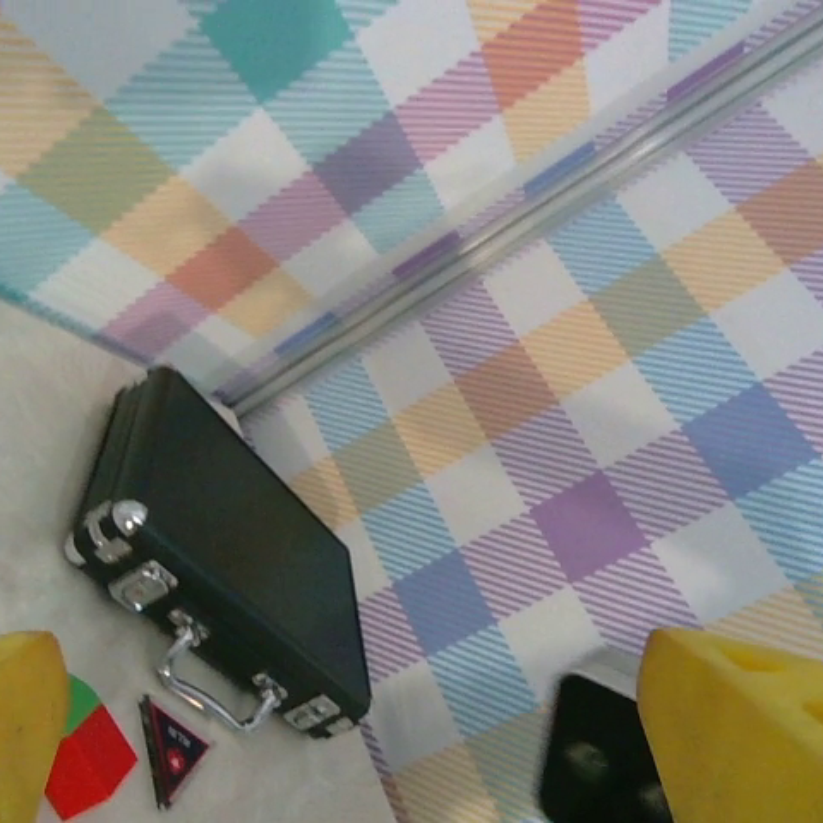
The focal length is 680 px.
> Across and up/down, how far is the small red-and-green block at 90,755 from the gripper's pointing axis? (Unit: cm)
Move the gripper 13cm left and 23cm down.
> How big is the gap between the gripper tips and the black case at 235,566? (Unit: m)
approx 0.42m
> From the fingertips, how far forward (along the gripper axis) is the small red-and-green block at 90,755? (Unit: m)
That'd be 0.16m.
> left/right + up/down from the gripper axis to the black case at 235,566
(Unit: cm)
It's 8cm left and 25cm down.
